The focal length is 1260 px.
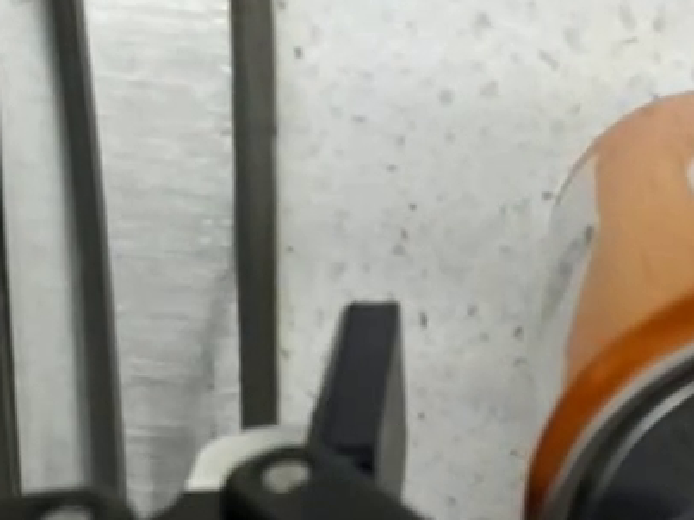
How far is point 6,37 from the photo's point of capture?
0.737ft

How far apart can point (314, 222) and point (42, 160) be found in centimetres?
4.9

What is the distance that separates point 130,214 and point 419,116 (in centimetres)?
5.4

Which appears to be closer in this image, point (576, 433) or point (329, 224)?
point (576, 433)

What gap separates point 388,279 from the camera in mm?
224

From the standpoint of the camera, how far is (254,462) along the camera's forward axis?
0.395ft

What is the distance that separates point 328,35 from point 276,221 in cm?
3.5

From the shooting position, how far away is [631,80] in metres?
0.205

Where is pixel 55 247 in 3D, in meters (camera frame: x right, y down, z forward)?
(-0.051, -0.003, 0.235)

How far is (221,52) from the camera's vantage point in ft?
0.704

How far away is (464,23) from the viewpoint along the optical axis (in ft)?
0.681

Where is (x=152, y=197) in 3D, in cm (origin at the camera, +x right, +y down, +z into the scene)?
(-3.3, -1.1, 22.5)

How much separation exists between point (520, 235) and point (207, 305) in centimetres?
5.7

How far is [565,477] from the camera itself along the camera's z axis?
122 mm

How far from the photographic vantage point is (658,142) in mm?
176

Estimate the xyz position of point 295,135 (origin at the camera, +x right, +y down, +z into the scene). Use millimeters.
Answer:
(-9, -22, 219)

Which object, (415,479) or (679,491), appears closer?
(679,491)

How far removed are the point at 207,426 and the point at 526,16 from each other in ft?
0.309

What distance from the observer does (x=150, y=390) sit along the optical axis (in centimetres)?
23.5

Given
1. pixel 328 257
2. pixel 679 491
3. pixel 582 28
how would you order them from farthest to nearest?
pixel 328 257 > pixel 582 28 > pixel 679 491

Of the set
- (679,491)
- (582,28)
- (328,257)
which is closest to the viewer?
(679,491)

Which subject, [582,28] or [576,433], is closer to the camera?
[576,433]

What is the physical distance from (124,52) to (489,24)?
0.062 meters
